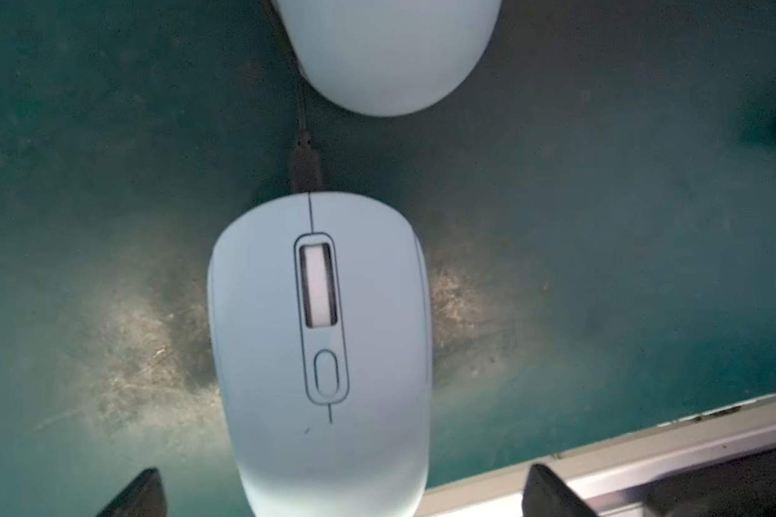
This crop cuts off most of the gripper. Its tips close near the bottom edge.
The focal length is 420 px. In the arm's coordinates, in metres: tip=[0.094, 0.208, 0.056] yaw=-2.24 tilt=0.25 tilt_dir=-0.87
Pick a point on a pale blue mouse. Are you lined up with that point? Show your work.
Pale blue mouse: pixel (319, 363)
Spot straight below the gripper: (353, 478)
Offset right in the image ≈ -0.008 m
Offset up in the image ≈ 0.027 m
Image right, in the arm's axes = (cos(yaw), sin(yaw)) = (cos(-2.24), sin(-2.24)) = (-0.620, -0.784)
Image up, in the arm's axes = (-sin(yaw), cos(yaw)) = (0.784, -0.620)
Move = offset right · image right + offset up · image up = -0.008 · (-0.620, -0.784) + 0.027 · (0.784, -0.620) = (0.026, -0.010) m
Goal = tip + move = (0.094, 0.208) + (0.026, -0.010) = (0.120, 0.198) m
Length of the move = √(0.026² + (-0.010)²) = 0.028 m
Lined up (within 0.02 m)? 0.028 ≥ 0.02, so no
